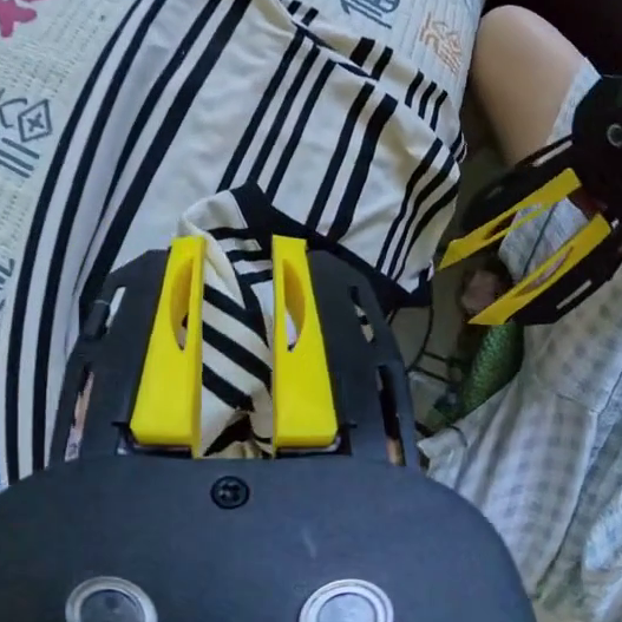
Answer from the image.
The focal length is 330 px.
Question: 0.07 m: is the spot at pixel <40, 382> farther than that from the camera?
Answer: yes

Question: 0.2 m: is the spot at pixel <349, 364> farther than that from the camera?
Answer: no

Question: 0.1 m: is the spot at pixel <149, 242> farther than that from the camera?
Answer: yes

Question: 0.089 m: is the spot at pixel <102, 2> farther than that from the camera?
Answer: yes

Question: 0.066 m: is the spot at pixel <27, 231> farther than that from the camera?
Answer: yes

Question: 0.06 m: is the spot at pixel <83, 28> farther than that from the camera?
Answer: yes

